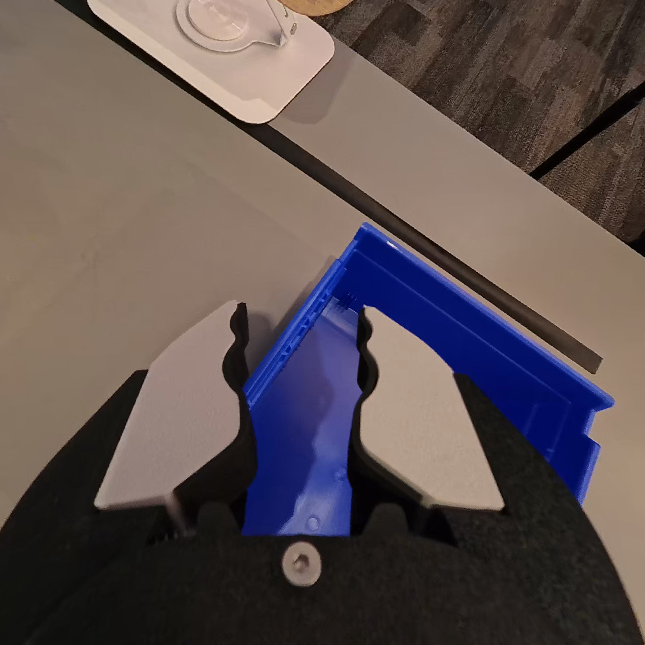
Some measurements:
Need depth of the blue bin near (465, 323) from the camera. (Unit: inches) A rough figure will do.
Looking through the camera, the blue bin near (465, 323) is about 10 in away.

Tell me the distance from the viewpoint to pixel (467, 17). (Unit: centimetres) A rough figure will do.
Along the camera's viewing axis, pixel (467, 17) is 163 cm out.

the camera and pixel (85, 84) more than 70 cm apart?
No.

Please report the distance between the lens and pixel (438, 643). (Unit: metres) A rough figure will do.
The camera is separated from pixel (438, 643) by 0.04 m.

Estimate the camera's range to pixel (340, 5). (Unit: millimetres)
The distance from the camera to pixel (340, 5) is 224 mm.

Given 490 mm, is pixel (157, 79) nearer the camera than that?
Yes.

